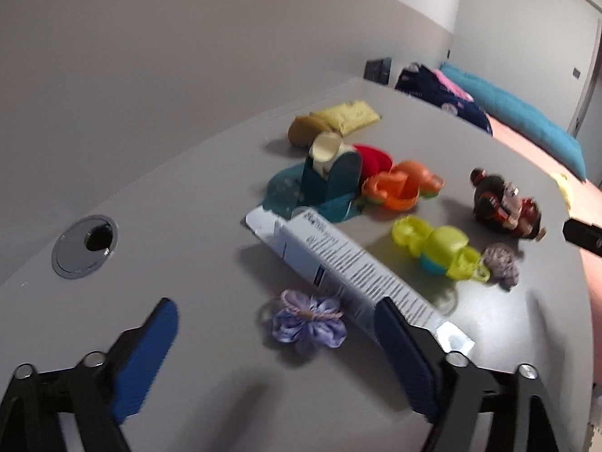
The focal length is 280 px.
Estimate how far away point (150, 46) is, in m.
0.18
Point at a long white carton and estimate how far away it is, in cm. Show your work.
Pixel: (307, 241)
Edge pixels: (341, 303), (377, 260)
Apparent size = sqrt((377 - 341)**2 + (303 - 260)**2) = 56 px
True size ~ 3.4 cm
Distance from the camera = focal length * true size / apparent size = 280 * 3.4 / 56 = 17.0 cm
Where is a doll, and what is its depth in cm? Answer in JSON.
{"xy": [510, 214], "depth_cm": 19.2}
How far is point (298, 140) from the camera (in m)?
0.28
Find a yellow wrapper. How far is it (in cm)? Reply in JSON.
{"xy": [349, 116], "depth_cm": 31.0}
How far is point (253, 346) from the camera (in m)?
0.15
